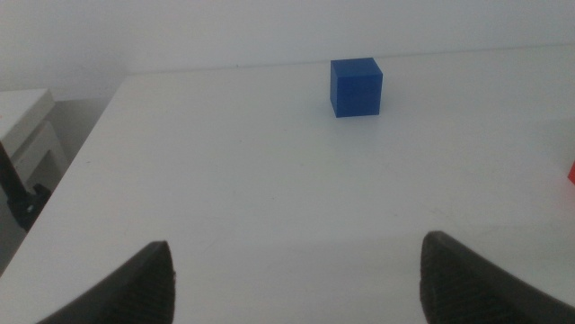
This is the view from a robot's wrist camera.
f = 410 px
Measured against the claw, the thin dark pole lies left.
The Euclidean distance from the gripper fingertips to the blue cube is 35.3 centimetres.
